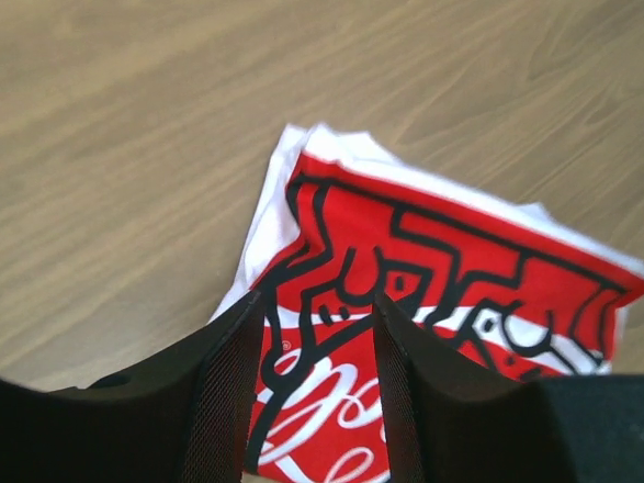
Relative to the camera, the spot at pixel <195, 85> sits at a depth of 11.0 inches.
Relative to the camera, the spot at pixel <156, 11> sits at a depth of 11.1 inches.
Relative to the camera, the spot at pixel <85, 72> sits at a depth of 10.5 inches.
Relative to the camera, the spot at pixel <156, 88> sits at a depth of 10.8 inches.
